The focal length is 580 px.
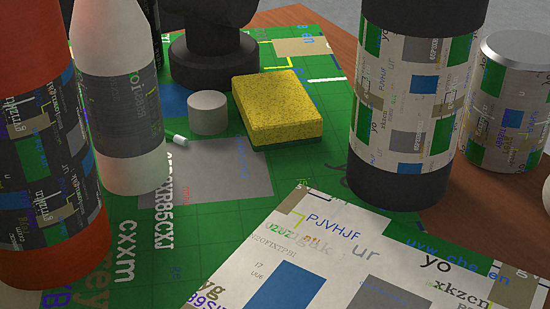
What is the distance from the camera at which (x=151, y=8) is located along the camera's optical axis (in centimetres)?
63.1

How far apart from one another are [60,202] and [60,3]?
0.668 m

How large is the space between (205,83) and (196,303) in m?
0.287

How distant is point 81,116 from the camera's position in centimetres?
38.2

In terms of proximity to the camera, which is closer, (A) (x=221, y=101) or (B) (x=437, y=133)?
(B) (x=437, y=133)

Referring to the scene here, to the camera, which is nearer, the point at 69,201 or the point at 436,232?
the point at 69,201

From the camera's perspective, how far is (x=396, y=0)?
384 mm

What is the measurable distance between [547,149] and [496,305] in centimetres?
161.0

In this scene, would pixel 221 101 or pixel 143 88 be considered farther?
pixel 221 101

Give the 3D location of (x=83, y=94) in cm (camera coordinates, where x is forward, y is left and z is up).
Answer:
(45.2, 14.8, 4.7)

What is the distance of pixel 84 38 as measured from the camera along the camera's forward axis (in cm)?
41.7

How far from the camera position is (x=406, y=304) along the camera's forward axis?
404 millimetres

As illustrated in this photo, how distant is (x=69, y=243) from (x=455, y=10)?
302 mm

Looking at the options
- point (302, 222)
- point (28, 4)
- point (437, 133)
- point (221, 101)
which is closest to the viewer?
point (28, 4)

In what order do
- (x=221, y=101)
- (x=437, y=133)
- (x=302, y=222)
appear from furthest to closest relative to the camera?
(x=221, y=101) → (x=302, y=222) → (x=437, y=133)

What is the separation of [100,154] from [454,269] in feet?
0.961

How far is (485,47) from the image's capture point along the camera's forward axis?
1.595ft

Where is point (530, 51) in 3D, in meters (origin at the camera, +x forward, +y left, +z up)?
(0.476, -0.208, 0.084)

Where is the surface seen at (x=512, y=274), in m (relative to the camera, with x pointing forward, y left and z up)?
(0.426, -0.173, -0.088)

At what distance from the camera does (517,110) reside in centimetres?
48.0

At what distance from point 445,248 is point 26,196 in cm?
30.1

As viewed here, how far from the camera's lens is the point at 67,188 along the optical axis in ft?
1.250

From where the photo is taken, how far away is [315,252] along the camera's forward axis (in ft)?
1.456
